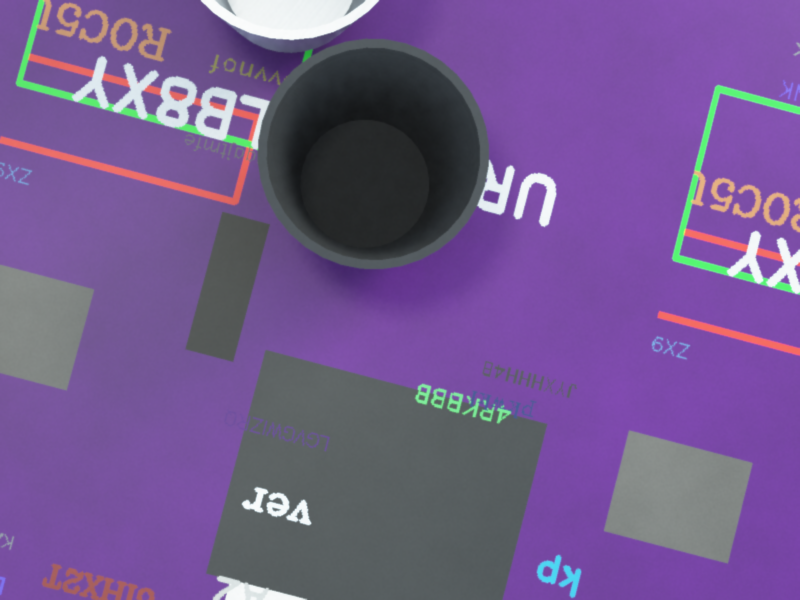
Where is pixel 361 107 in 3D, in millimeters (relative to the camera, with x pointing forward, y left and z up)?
(753, 14, 70)

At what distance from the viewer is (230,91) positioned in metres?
0.771

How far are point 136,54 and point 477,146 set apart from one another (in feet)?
0.499

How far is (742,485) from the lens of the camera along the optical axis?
77.1cm

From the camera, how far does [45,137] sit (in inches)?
30.16

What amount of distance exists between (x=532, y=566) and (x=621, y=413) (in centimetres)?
6.5

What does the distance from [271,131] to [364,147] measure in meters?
0.086

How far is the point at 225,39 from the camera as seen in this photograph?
2.532 ft

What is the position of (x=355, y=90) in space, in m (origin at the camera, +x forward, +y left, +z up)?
(0.731, 0.016, 0.074)

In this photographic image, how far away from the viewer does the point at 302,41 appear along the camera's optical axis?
2.305 feet

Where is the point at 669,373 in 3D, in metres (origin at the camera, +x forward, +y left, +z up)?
(0.772, -0.100, -0.027)

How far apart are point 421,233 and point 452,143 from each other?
34 mm

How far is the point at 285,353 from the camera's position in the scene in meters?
0.765

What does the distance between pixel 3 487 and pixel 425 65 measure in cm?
22.1

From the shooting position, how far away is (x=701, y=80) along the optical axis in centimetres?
78.0

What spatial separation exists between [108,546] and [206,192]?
0.134m

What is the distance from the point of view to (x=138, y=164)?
0.767m

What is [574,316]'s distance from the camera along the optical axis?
772mm
